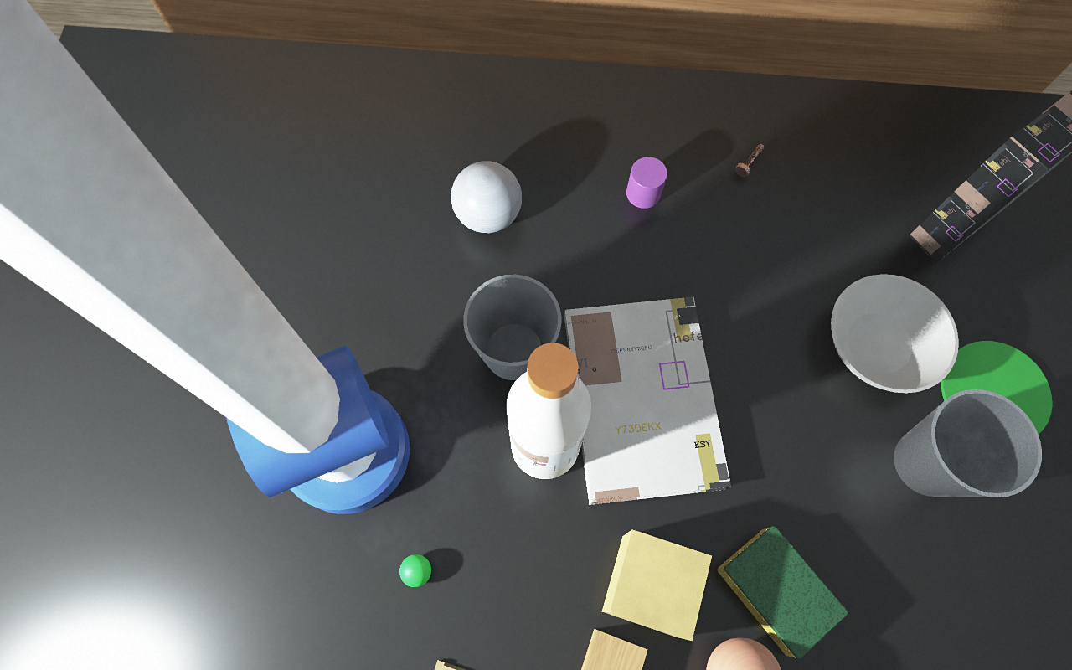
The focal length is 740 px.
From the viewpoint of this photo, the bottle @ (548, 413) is 47.9 cm away.
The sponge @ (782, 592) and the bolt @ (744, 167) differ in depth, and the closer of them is the sponge.
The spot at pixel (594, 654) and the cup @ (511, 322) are 29.0 cm apart.
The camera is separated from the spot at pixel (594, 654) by 57.7 cm.
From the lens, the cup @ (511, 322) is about 68.6 cm away.
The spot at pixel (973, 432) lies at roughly 62.4 cm from the camera.
